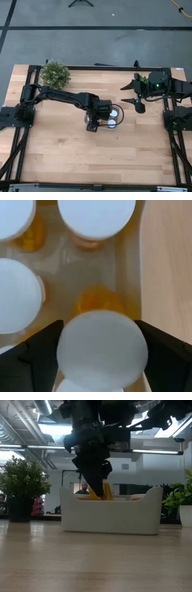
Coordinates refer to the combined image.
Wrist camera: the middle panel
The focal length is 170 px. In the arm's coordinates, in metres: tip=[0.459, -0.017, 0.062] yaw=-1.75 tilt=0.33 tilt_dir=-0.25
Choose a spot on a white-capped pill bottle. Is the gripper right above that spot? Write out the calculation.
White-capped pill bottle: pixel (102, 348)
Going straight down, the gripper lands at: (100, 327)
Gap right in the picture ≈ -0.003 m
Gap up in the picture ≈ -0.003 m
Picture right, in the arm's axes = (cos(yaw), sin(yaw)) = (cos(-1.75), sin(-1.75)) = (-0.178, -0.984)
Picture up, in the arm's axes = (-sin(yaw), cos(yaw)) = (0.984, -0.178)
Move = gap right * picture right + gap up * picture up = -0.003 * (-0.178, -0.984) + (-0.003) * (0.984, -0.178) = (-0.002, 0.003) m
Target = tip + move = (0.459, -0.017) + (-0.002, 0.003) = (0.457, -0.014) m
Distance to move = sqrt((-0.002)^2 + 0.003^2) = 0.004 m
Lined up (within 0.02 m)? 0.004 < 0.02, so yes
